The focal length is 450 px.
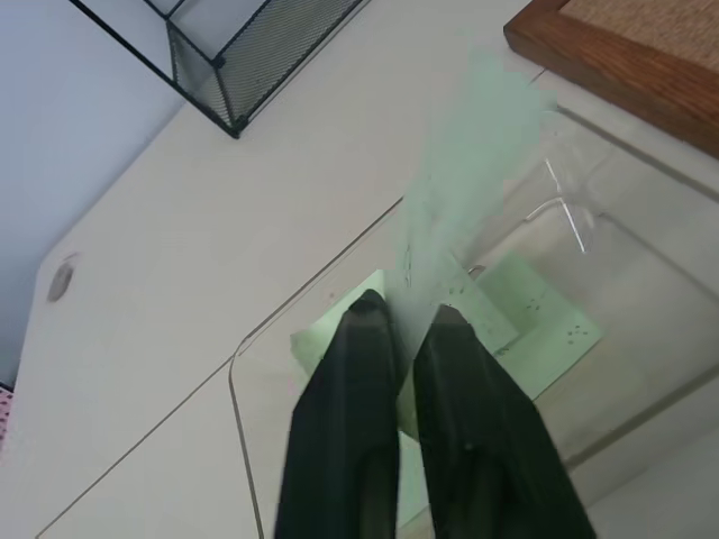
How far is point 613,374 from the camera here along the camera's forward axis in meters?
0.134

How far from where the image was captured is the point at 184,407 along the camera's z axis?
0.270m

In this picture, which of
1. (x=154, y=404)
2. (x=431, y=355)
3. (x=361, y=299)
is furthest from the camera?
(x=154, y=404)

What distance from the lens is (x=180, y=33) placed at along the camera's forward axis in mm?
413

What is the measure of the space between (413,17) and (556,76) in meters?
0.146

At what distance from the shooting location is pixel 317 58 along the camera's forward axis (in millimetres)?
363

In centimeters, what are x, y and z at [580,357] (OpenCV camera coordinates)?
(7.1, 2.8, 14.1)

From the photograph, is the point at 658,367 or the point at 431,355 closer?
the point at 431,355

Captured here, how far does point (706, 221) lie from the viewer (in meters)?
0.141

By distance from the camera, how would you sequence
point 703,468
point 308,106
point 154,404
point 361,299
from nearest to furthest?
point 361,299, point 703,468, point 154,404, point 308,106

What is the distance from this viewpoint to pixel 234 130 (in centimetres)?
38.4

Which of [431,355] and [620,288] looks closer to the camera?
[431,355]

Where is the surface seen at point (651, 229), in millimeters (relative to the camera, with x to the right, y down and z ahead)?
(100, -15, 150)

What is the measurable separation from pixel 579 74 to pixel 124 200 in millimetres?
476

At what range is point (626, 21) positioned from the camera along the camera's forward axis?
18.7cm

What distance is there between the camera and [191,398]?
0.886 ft

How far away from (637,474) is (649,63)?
5.94 inches

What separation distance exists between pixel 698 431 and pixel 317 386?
0.115 metres

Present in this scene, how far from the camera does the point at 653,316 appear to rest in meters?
0.135

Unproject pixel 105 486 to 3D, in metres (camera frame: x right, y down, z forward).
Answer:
(-0.167, 0.141, 0.286)

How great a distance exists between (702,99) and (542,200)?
0.200ft

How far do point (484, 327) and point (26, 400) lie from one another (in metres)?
0.467

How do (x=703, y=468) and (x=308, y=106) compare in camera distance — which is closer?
(x=703, y=468)
